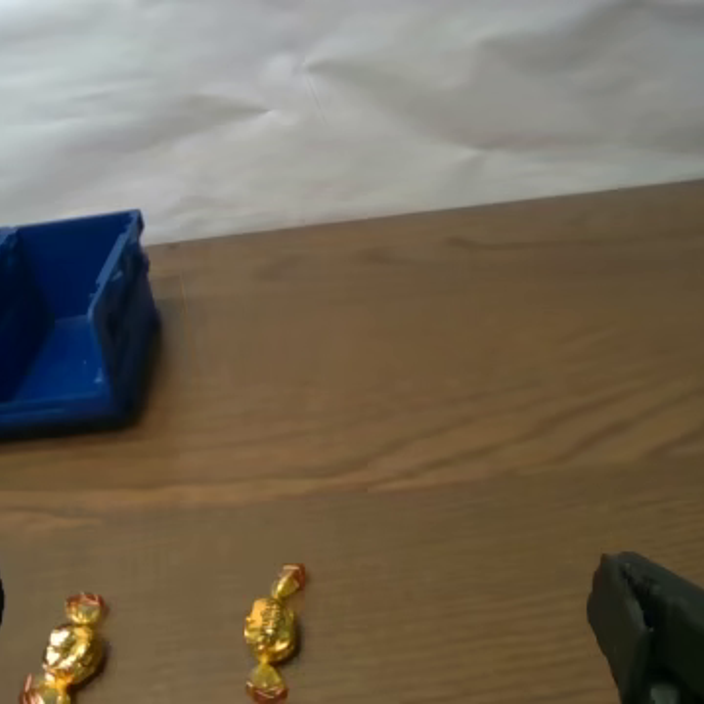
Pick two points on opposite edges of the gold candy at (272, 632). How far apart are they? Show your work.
Physical size ~ 2.1 cm
Opposite edges: (246, 629), (298, 636)
Apparent size = sqrt((298 - 246)**2 + (636 - 629)**2) = 52 px
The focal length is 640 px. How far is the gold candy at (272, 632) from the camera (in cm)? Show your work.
Distance = focal length * physical size / apparent size = 640 * 2.1 / 52 = 25.8 cm
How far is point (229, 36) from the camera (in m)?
0.496
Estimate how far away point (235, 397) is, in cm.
40.1
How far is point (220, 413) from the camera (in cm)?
39.0
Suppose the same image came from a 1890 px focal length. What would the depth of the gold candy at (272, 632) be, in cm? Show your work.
Distance = focal length * physical size / apparent size = 1890 * 2.1 / 52 = 76.3 cm
